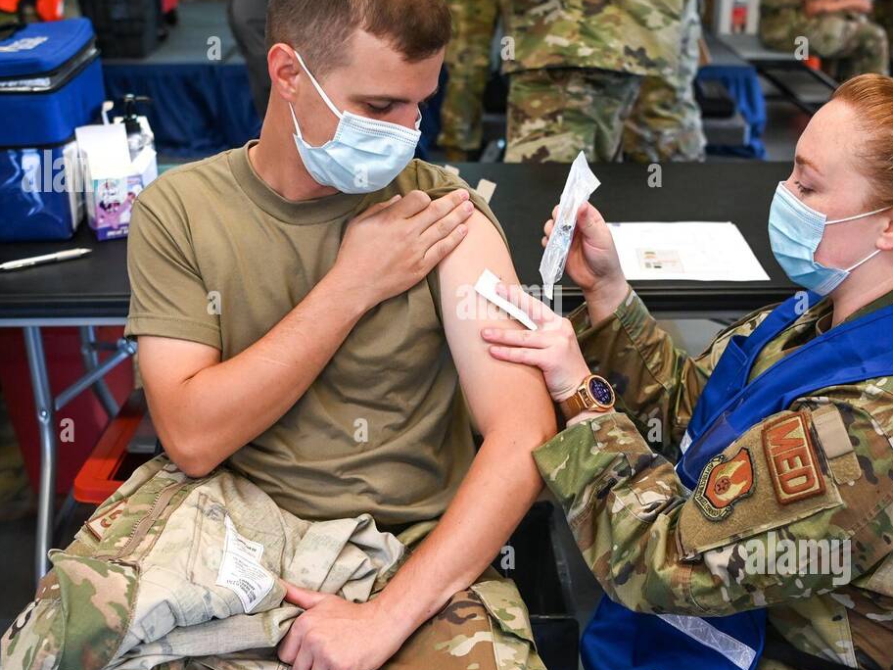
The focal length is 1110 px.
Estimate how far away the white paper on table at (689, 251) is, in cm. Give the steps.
Opposite edges: (609, 224), (769, 278)
True size: about 33.2 cm
Apparent size = sqrt((769 - 609)^2 + (278 - 224)^2) = 169 px
Distance from the camera = focal length * true size / apparent size = 1110 * 33.2 / 169 = 218.1 cm
